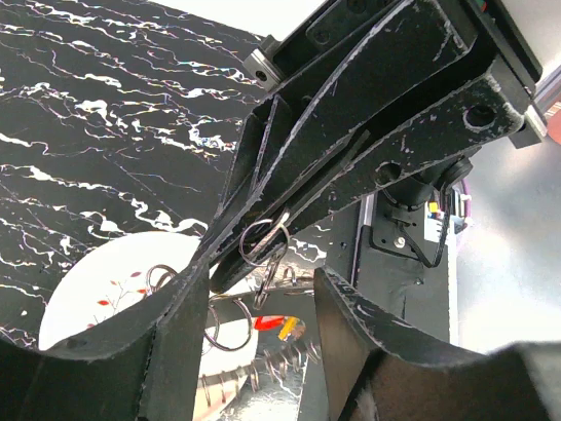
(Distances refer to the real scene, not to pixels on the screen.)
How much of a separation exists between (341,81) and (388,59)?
0.048 feet

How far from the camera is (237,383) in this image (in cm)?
38.2

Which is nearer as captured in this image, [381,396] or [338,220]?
[381,396]

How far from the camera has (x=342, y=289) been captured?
0.114 meters

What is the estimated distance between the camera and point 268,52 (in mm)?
175

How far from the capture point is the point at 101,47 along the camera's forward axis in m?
0.597

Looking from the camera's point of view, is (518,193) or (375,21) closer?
(375,21)

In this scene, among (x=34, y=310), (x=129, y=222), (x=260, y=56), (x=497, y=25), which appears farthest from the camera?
(x=129, y=222)

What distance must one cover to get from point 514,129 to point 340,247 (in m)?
0.402

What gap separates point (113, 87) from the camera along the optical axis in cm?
56.1

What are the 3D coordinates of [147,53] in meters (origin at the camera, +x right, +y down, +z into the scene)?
(-0.204, -0.240, 0.611)

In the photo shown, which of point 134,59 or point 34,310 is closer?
point 34,310

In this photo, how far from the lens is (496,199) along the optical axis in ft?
1.987

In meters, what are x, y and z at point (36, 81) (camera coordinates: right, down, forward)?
(-0.333, -0.176, 0.538)

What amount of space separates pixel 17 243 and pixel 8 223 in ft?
0.096

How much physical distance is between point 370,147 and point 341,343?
6.6 cm

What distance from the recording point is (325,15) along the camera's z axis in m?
0.143

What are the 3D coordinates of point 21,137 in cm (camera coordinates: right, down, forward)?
(-32.2, -9.1, 48.7)

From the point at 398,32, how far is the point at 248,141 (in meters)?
0.084

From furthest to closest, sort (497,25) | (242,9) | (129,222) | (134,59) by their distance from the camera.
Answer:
(242,9) → (134,59) → (129,222) → (497,25)

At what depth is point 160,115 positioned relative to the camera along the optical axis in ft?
1.812

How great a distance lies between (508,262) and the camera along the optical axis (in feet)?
1.797

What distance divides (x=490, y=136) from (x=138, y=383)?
0.115 metres
